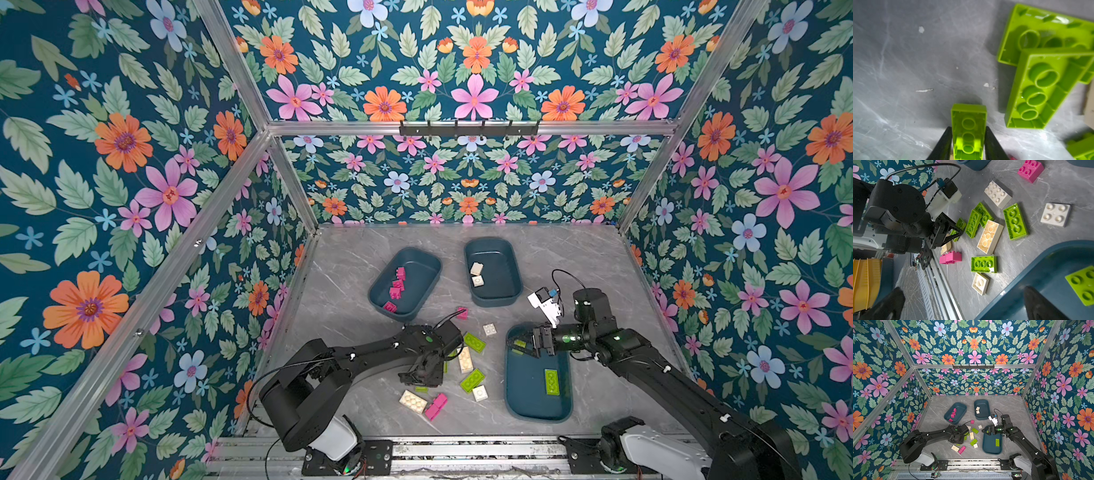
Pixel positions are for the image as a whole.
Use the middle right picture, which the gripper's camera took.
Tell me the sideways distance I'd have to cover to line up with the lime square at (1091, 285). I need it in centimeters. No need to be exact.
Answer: right: 14 cm
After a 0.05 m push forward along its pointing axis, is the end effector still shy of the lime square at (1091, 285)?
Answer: no
